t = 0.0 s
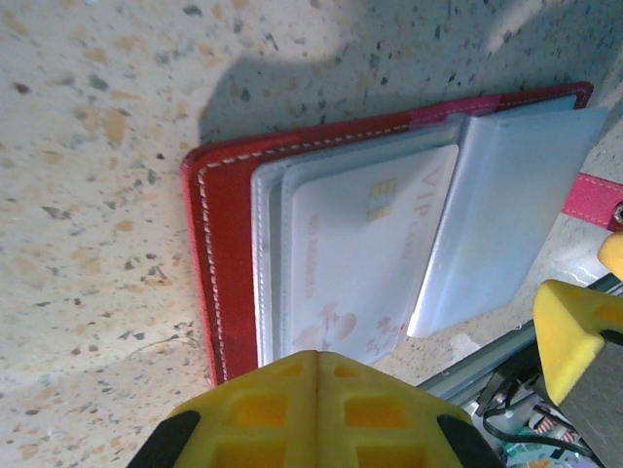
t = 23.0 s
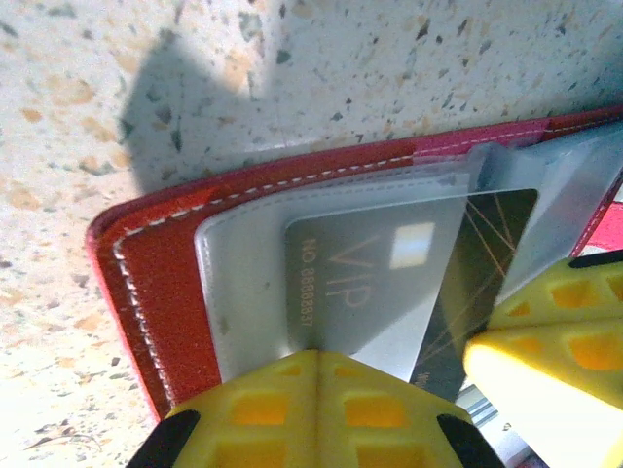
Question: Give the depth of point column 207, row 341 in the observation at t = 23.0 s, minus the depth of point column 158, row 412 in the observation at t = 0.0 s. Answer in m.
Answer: -0.035 meters

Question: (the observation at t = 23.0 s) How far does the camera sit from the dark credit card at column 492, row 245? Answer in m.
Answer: about 0.089 meters

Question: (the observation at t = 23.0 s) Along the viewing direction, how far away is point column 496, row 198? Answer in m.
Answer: about 0.083 meters

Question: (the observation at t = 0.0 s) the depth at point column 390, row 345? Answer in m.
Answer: about 0.150 meters

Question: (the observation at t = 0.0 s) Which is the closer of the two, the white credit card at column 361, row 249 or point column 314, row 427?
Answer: point column 314, row 427

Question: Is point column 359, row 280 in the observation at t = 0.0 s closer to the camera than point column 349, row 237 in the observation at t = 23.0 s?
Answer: no

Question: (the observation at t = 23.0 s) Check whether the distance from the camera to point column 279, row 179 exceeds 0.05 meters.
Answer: yes

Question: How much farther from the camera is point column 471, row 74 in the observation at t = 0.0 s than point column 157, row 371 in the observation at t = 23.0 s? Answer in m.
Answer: 0.037 meters

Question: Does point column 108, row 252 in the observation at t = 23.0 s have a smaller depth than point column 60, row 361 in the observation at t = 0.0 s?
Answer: yes

